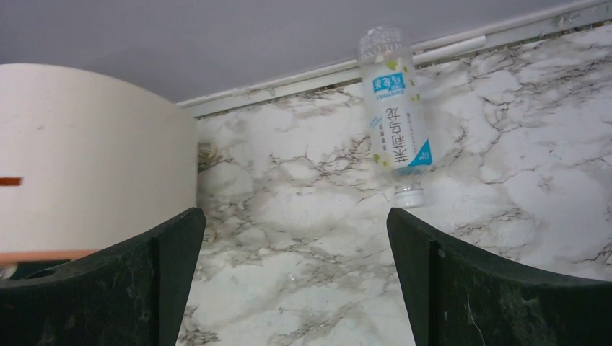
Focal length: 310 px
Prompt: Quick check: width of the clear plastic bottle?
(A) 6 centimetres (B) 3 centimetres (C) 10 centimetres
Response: A

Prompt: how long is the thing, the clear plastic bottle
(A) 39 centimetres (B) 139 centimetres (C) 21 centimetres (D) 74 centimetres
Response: C

